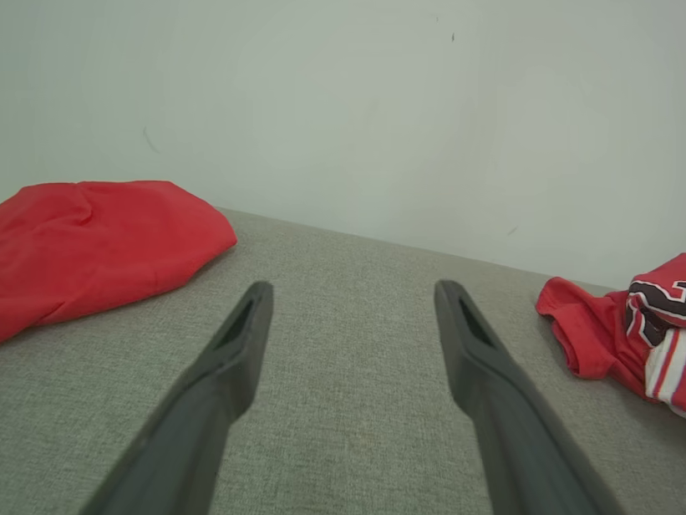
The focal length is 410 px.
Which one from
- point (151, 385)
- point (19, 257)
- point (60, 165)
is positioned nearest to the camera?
point (151, 385)

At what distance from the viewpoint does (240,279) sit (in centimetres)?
31.7

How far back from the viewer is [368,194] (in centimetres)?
60.3

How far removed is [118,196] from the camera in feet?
1.117

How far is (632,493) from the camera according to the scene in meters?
0.221

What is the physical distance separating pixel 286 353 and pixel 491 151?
456 mm

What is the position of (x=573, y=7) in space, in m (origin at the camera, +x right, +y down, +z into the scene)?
(0.295, -0.321, 0.509)

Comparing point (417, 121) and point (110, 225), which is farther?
point (417, 121)

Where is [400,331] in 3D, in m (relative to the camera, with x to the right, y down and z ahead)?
(0.042, 0.054, 0.299)

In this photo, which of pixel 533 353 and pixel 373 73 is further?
pixel 373 73

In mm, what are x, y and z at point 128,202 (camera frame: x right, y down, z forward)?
(-177, -45, 337)

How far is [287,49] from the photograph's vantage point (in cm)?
52.7

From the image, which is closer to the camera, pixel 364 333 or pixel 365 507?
pixel 365 507

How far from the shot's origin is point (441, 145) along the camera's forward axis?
575 millimetres

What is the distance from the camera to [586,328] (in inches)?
12.24

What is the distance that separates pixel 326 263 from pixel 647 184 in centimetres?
53.6

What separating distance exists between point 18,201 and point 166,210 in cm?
11.0

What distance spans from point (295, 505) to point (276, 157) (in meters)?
0.477

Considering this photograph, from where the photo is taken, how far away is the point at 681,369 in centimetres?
25.3

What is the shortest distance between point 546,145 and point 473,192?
0.119m

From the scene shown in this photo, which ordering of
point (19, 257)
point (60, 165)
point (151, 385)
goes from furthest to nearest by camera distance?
point (60, 165)
point (19, 257)
point (151, 385)

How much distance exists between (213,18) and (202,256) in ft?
1.208

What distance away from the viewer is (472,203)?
0.610 m
